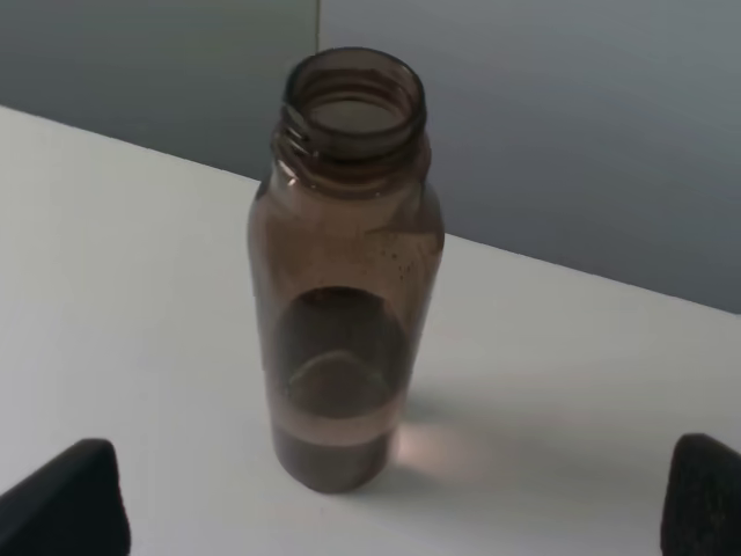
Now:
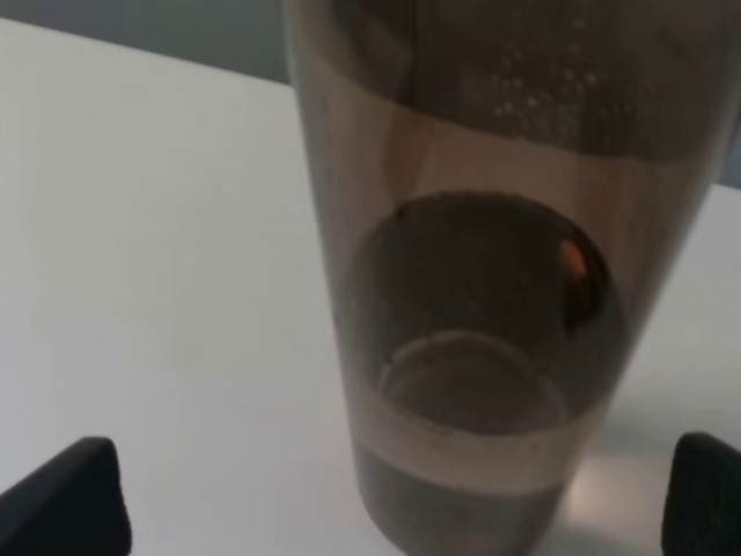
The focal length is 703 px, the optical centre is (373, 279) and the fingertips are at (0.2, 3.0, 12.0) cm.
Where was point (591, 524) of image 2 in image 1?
[409, 463]
